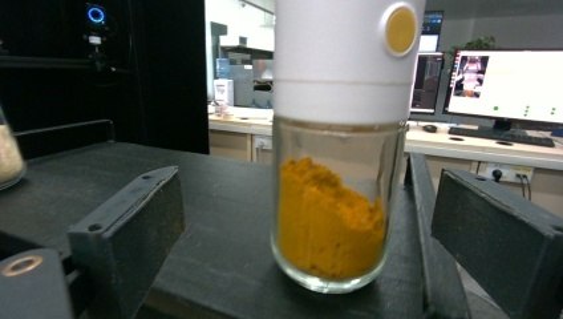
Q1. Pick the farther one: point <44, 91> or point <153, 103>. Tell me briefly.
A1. Between point <44, 91> and point <153, 103>, the greater distance from the camera belongs to point <153, 103>.

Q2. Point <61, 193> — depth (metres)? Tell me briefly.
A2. Point <61, 193> sits 0.23 m from the camera.

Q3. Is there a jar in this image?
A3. yes

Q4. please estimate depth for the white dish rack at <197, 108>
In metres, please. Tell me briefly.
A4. I don't see any white dish rack in this image.

